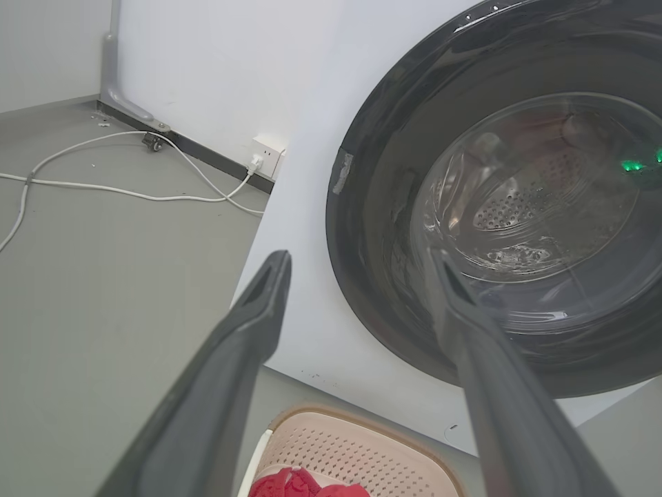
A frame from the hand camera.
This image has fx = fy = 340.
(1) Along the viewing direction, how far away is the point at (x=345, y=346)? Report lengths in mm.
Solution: 552 mm.
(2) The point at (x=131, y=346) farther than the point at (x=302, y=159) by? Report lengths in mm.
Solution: 227 mm.
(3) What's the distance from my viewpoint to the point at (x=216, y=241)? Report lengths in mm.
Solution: 888 mm.
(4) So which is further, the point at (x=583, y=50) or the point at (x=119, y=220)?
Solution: The point at (x=119, y=220).
